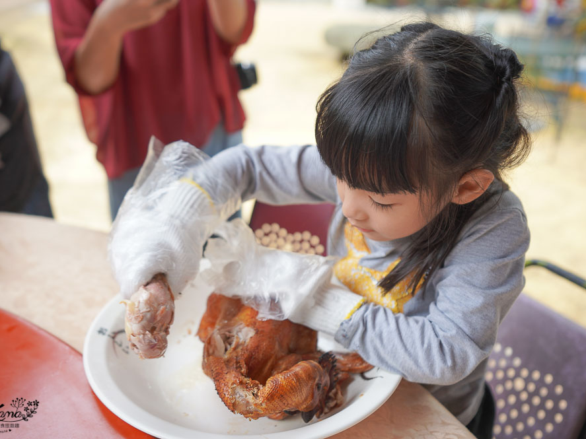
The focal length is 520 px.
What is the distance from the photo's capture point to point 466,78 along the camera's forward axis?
704 mm

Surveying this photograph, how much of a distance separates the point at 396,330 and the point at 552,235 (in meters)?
2.63

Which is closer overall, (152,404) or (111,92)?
(152,404)

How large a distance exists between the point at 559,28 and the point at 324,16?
3.63 meters

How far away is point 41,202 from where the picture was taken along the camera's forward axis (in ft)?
5.85

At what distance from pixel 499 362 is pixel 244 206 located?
7.15 ft

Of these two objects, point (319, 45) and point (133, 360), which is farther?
point (319, 45)

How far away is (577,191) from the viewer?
3.53 m

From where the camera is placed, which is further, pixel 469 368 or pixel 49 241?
pixel 49 241

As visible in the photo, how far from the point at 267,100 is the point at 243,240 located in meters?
4.08

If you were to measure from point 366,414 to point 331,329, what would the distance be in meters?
0.15

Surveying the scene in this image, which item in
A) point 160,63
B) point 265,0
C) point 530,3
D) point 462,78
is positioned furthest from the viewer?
point 265,0

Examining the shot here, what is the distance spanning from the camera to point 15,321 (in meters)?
0.96

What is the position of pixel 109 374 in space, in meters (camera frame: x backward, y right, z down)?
(-0.79, -0.28, 0.24)

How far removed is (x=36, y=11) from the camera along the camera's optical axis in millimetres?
6772

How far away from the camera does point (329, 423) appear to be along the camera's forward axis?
715mm

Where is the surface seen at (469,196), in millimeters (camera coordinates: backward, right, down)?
(-794, 269, -35)

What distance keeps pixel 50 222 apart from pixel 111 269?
55 centimetres

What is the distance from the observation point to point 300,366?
0.78 meters

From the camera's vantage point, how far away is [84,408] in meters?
0.79

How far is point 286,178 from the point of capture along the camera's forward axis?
3.56 feet

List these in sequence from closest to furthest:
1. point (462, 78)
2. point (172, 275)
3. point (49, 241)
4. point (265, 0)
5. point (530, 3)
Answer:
point (462, 78) < point (172, 275) < point (49, 241) < point (530, 3) < point (265, 0)

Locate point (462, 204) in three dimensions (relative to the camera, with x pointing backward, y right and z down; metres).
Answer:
(-0.83, 0.27, -0.02)
